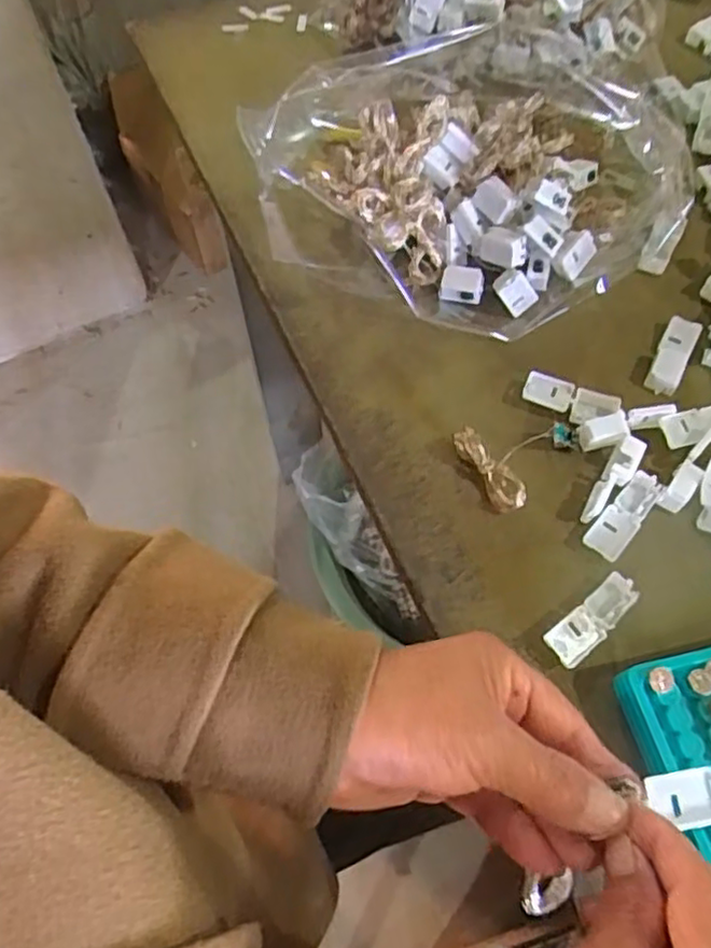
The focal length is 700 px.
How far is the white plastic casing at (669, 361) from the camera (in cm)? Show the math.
Opposite edges: (687, 320), (656, 394)
Actual size ≈ 4.9 cm
Apparent size = √((687 - 656)² + (394 - 320)²) = 80 px
Distance = focal length · actual size / apparent size = 700 · 4.9 / 80 = 42.9 cm
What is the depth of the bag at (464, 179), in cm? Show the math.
Opposite edges: (260, 179), (694, 179)
Actual size ≈ 26.8 cm
Apparent size = 694 - 260 = 434 px
Distance = focal length · actual size / apparent size = 700 · 26.8 / 434 = 43.2 cm
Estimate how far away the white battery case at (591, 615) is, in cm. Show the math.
Opposite edges: (554, 655), (633, 582)
Actual size ≈ 5.3 cm
Apparent size = √((633 - 554)² + (655 - 582)²) = 108 px
Distance = focal length · actual size / apparent size = 700 · 5.3 / 108 = 34.4 cm
